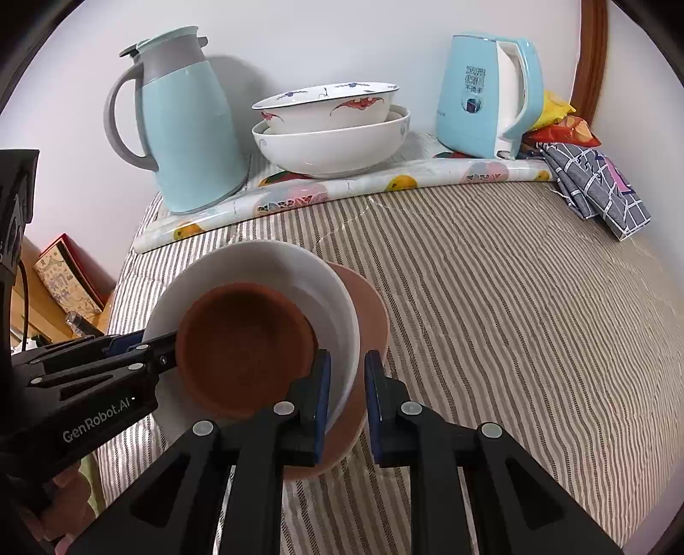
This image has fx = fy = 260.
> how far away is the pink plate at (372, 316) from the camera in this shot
About 15.8 cm
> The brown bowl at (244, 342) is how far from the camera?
About 13.4 cm
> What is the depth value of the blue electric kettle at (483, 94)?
About 24.5 cm
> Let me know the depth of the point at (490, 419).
About 14.7 cm
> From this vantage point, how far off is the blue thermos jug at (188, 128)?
About 20.7 cm
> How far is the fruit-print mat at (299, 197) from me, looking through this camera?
About 25.7 cm
